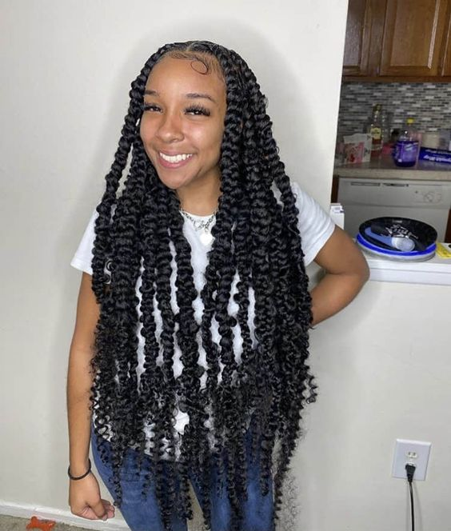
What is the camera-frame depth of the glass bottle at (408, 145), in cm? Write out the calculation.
Edge pixels: (411, 117), (404, 167)
True span across the line of sight ≈ 26.4 cm
Apparent span = √((411 − 404)² + (167 − 117)²) = 50 px
Focal length ≈ 490 px
Depth = focal length × true span ÷ apparent span = 490 × 26.4 ÷ 50 = 258.7 cm
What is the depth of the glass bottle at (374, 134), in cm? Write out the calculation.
Edge pixels: (374, 105), (376, 157)
True span across the line of sight ≈ 30.3 cm
Apparent span = √((376 − 374)² + (157 − 105)²) = 52 px
Depth = focal length × true span ÷ apparent span = 490 × 30.3 ÷ 52 = 285.5 cm
